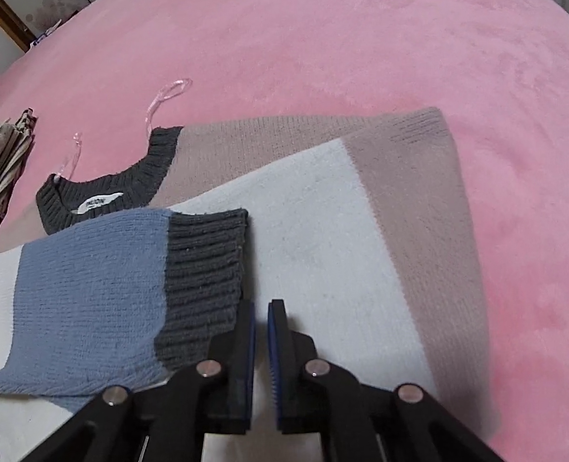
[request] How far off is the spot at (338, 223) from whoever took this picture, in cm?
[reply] 14.0
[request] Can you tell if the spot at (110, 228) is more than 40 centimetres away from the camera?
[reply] no
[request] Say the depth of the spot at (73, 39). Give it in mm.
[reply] 613
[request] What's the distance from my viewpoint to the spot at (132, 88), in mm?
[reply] 284
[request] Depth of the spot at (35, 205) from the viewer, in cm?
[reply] 23.4
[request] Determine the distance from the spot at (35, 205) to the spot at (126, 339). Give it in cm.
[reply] 21.0
